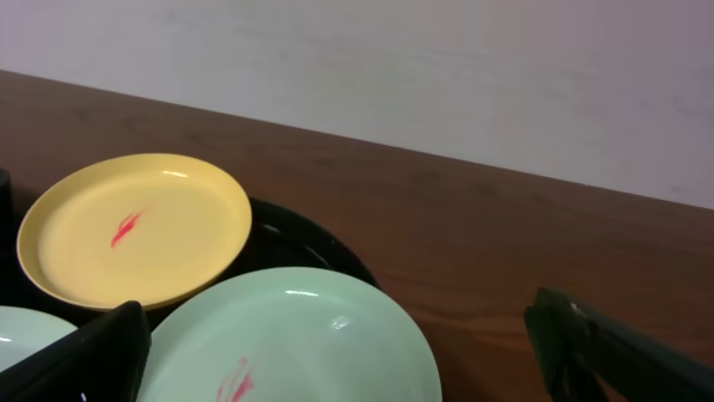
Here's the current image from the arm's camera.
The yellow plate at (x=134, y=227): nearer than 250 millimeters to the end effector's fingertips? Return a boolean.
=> False
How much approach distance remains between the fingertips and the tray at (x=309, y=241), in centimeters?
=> 24.8 centimeters.
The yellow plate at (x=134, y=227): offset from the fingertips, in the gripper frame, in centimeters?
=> 17.6 centimeters left, then 10.9 centimeters down, then 22.8 centimeters forward.
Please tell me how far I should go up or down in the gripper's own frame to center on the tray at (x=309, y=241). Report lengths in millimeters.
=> 134 millimeters down.
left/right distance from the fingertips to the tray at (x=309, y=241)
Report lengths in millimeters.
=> 20 millimeters left.
